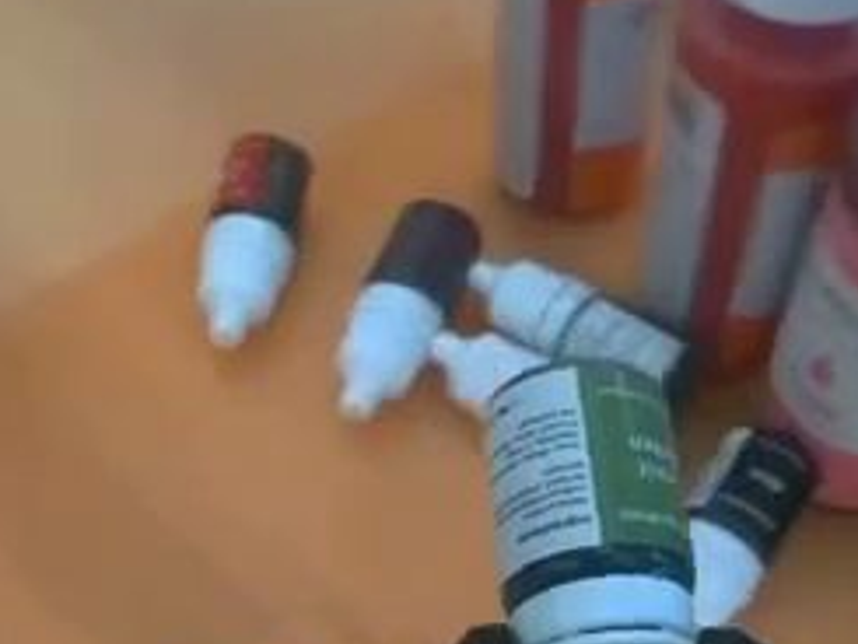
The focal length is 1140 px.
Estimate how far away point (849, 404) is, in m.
0.188
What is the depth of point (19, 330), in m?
0.237
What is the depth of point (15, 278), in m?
0.245
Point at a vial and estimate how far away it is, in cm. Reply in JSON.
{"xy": [250, 253], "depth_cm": 22.6}
